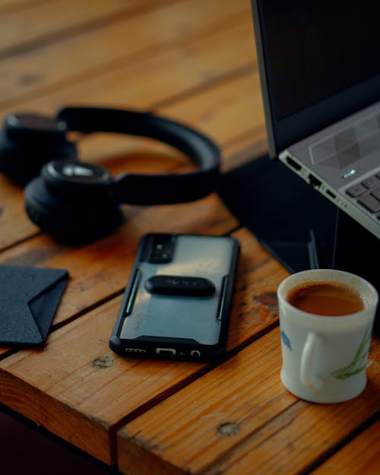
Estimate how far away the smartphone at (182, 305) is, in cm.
101.3
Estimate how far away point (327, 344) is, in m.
0.911
